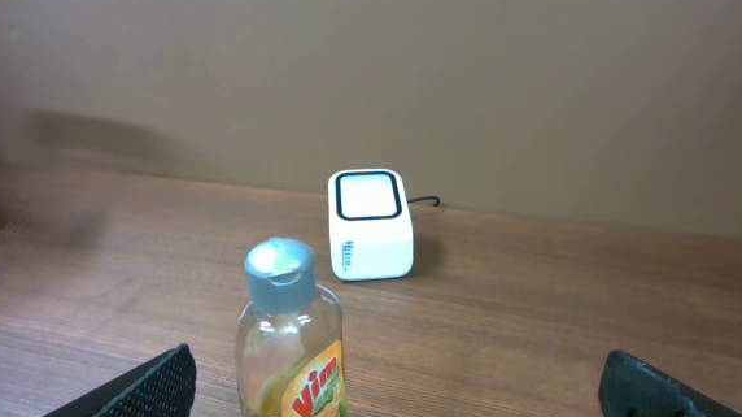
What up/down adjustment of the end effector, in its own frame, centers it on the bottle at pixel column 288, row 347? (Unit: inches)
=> Move the gripper 2.7 in down.
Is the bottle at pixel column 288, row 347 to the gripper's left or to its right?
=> Hmm, left.
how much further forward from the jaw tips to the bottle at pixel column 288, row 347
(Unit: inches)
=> The bottle at pixel column 288, row 347 is 3.3 in ahead.
